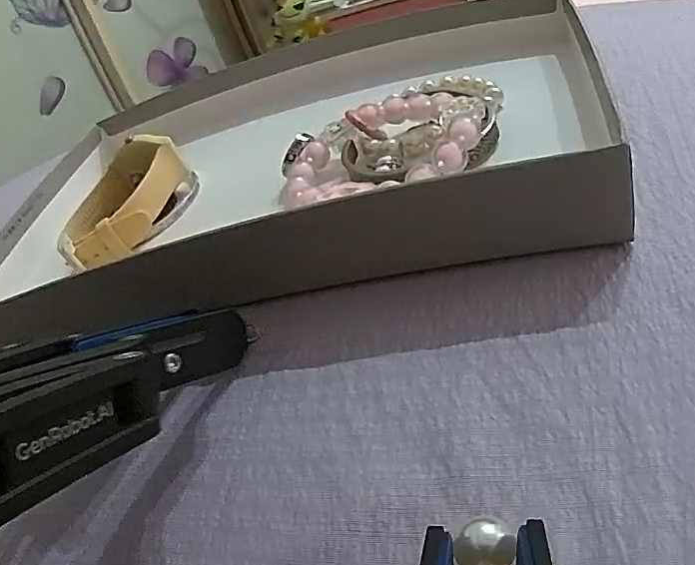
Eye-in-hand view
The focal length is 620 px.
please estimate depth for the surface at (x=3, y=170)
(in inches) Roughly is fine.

approx. 47 in

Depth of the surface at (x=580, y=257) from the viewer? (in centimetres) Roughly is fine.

approx. 18 cm

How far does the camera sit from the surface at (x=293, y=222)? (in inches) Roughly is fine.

approx. 8 in

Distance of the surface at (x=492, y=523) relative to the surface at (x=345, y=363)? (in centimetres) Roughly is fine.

approx. 8 cm

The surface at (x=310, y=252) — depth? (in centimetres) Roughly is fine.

approx. 20 cm

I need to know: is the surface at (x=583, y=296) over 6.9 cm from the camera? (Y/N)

Y

